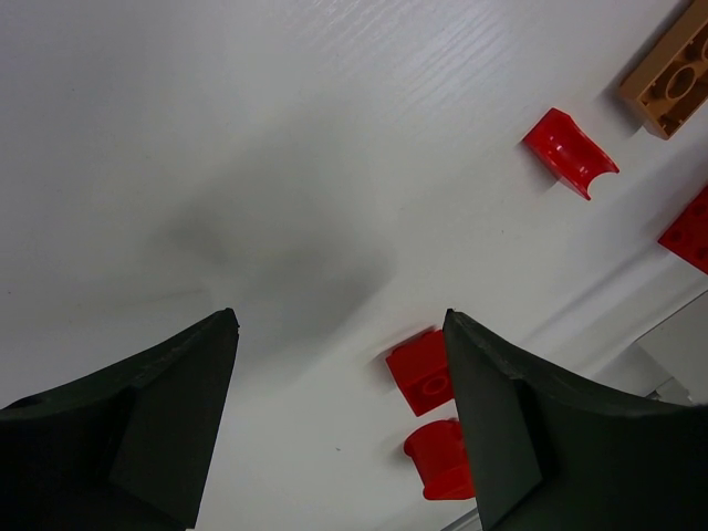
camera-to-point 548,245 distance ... 0.206 metres
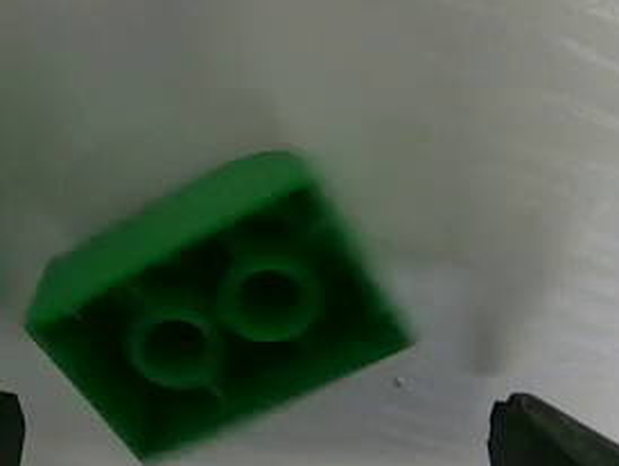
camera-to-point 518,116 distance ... 0.133 metres
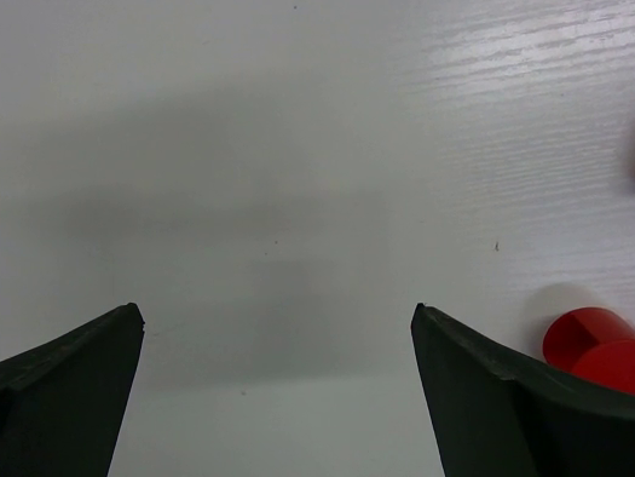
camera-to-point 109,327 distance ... 0.123 metres
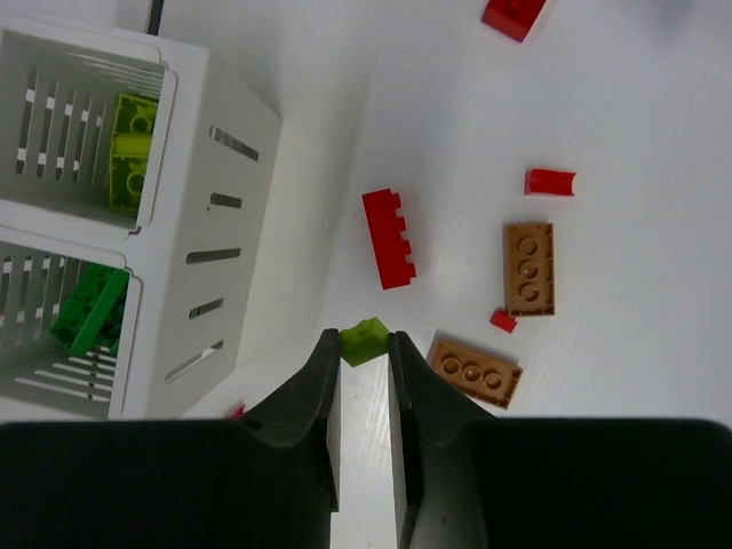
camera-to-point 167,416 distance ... 0.236 metres
